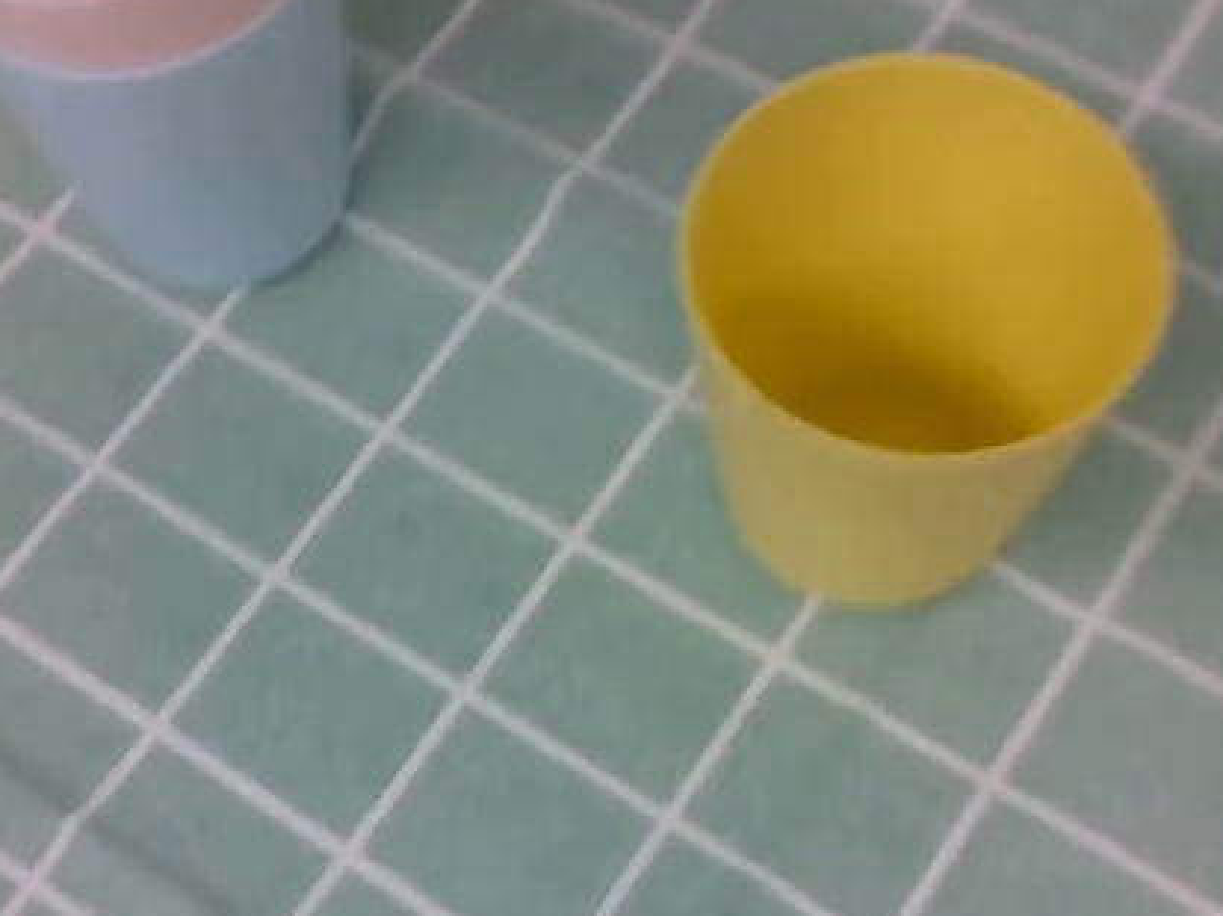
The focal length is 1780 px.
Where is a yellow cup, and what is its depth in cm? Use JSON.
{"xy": [926, 338], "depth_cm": 35.0}
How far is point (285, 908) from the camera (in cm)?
34.5
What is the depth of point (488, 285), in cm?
39.0
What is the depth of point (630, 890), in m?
0.339
